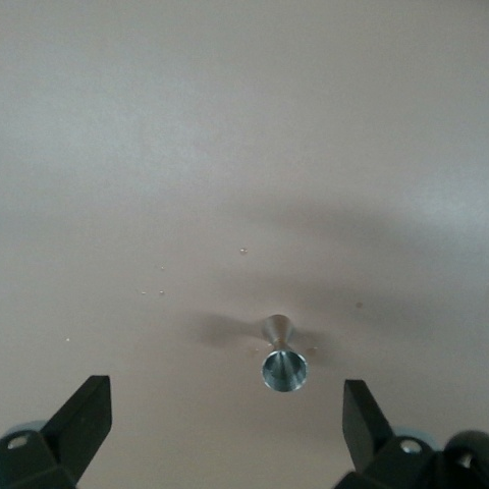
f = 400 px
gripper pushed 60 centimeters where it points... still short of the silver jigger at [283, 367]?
no
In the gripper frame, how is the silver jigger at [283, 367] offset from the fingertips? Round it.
0.04 meters right, then 0.09 meters down, then 0.25 meters forward
